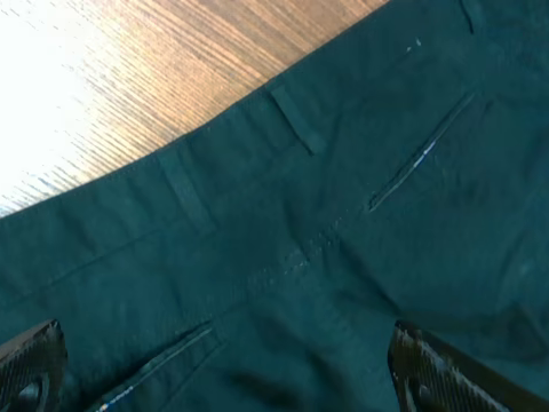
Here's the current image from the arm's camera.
With respect to the gripper tips, the lateral displacement of the garment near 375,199 is ten centimetres to the right.
With respect to the gripper tips, the lateral displacement of the welt pocket near 150,389 is four centimetres to the left.
Projected onto the approach axis, the distance from the fingertips to the garment comes to fifteen centimetres.
In the camera picture, the vertical way to aim at the welt pocket near 150,389 is down.
